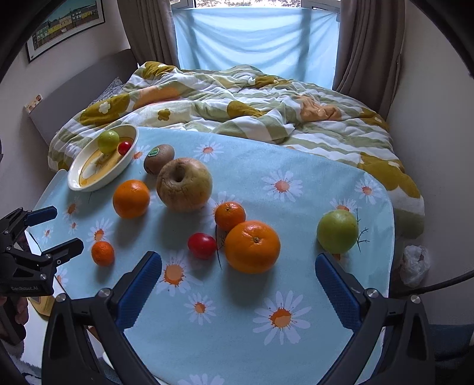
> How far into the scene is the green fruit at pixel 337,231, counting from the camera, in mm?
178 mm from the camera.
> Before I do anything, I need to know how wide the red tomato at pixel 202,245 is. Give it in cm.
Somewhere near 3.3 cm.
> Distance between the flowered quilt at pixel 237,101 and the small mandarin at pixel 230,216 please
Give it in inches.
Close to 25.7 in.
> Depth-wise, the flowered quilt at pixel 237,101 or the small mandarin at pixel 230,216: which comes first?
the small mandarin
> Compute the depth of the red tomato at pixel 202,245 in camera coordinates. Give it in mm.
The depth is 195 mm.
